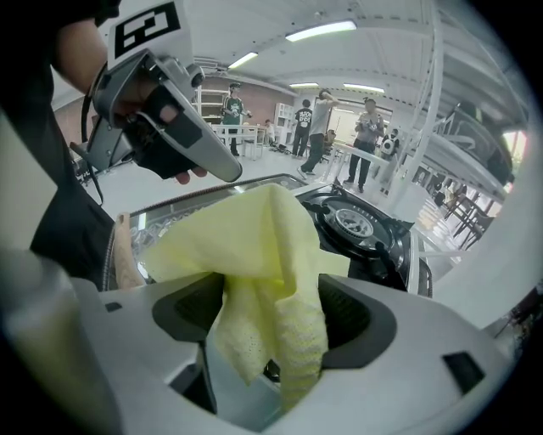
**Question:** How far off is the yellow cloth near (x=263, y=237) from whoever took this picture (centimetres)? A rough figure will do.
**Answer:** About 8 centimetres

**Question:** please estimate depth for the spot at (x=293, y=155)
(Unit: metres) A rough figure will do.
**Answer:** About 3.67 metres

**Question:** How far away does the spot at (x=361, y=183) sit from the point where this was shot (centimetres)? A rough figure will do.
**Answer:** About 222 centimetres

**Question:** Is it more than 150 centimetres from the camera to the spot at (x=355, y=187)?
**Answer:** Yes

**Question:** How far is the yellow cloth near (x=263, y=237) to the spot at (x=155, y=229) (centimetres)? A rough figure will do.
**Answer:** About 30 centimetres

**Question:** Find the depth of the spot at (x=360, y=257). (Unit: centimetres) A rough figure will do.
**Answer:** About 14 centimetres

